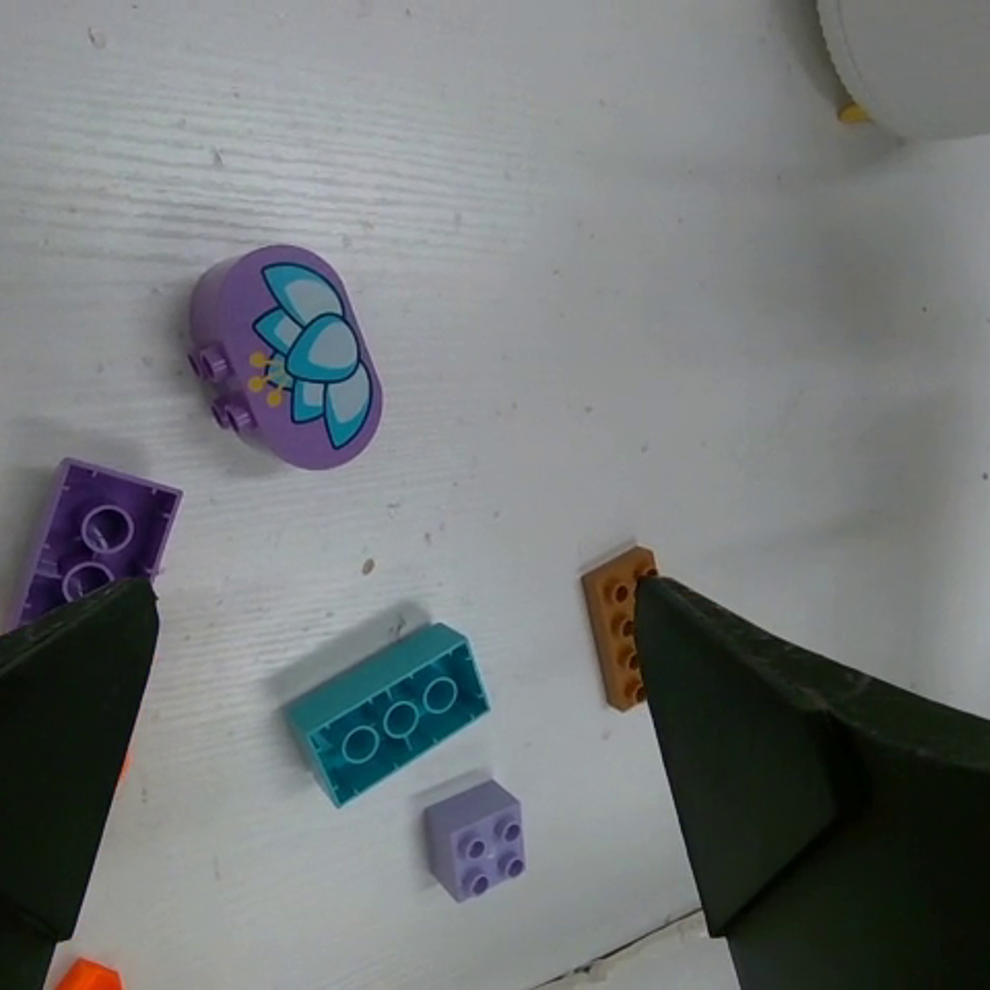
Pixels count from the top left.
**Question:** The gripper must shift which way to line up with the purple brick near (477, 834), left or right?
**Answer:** right

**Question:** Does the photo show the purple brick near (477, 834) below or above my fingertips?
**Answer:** below

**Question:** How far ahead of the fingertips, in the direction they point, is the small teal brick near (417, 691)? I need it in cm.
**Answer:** 4.2 cm

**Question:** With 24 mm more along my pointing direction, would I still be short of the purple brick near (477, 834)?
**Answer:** no

